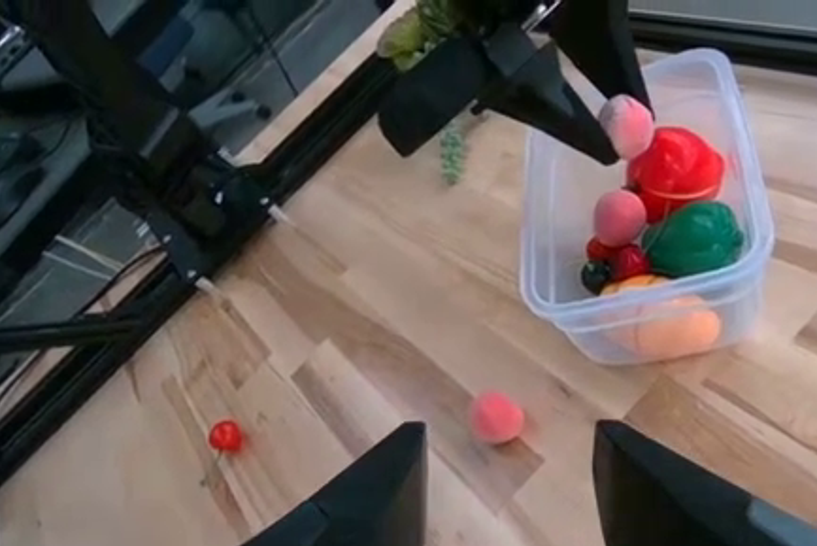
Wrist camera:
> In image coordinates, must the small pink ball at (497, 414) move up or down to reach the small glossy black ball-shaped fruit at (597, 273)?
up
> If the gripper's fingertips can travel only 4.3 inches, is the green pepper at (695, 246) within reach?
no
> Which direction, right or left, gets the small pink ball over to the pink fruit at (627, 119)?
right
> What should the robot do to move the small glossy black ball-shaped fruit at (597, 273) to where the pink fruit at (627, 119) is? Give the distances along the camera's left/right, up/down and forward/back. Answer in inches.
right 0.2 inches; up 3.0 inches; back 2.2 inches
